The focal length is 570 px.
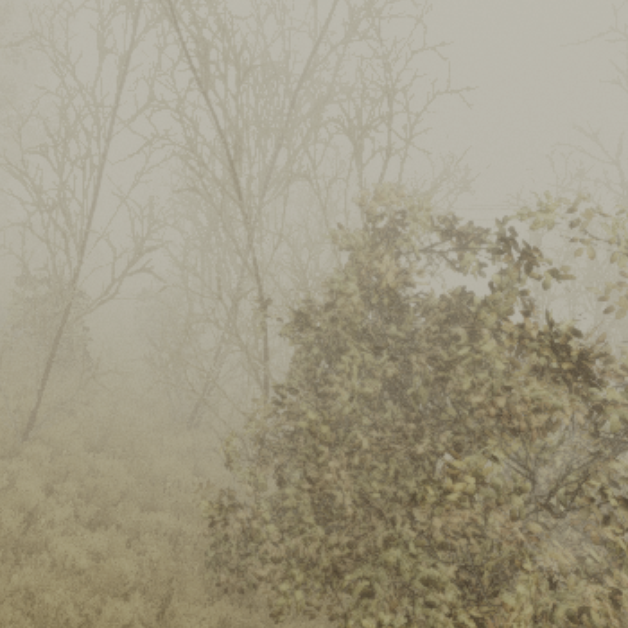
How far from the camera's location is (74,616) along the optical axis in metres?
6.70

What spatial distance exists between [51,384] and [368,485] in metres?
10.2

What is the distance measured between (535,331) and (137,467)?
8173 millimetres

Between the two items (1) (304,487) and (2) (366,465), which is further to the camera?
(1) (304,487)

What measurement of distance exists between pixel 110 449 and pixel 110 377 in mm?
4499

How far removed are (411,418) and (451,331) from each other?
108 centimetres

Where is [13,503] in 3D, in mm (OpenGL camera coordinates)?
(-4369, -2718, -8206)

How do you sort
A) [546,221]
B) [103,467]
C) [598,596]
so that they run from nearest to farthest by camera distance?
[546,221] < [598,596] < [103,467]

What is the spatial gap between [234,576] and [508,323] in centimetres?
525

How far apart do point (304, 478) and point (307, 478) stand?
113 cm

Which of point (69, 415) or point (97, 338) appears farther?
point (97, 338)

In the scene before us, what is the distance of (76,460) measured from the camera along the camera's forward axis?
10061 mm

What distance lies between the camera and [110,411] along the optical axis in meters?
14.6

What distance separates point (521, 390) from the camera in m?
5.29

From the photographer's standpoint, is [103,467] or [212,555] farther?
[103,467]

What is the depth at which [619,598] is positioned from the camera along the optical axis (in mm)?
6800

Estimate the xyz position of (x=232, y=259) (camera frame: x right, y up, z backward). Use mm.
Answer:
(-2153, 1443, -14637)

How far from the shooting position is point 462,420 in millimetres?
6549

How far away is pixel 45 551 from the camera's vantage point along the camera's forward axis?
7944 millimetres

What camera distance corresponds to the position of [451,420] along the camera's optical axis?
671 centimetres

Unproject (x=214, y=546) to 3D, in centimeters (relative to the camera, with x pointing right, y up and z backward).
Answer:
(-150, -326, -872)

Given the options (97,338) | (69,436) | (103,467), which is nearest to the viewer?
(103,467)

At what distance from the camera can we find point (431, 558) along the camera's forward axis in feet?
20.9
